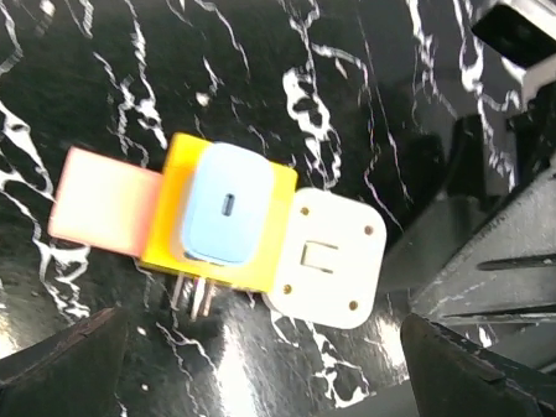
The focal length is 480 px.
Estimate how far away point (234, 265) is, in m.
0.171
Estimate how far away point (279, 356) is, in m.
0.281
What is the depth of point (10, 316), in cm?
23.8
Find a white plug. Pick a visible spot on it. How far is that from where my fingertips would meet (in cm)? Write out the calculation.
Where the fingertips would meet: pixel (264, 329), depth ~ 14.9 cm
White plug: pixel (336, 236), depth ~ 24.3 cm
Forward = object depth - fingertip depth = 24.3 - 14.9 = 9.4 cm
Right of the fingertips ~ 3.5 cm
Down from the fingertips ~ -3.4 cm
Distance = sqrt(forward**2 + right**2 + down**2) = sqrt(9.4**2 + 3.5**2 + (-3.4)**2) = 10.6 cm
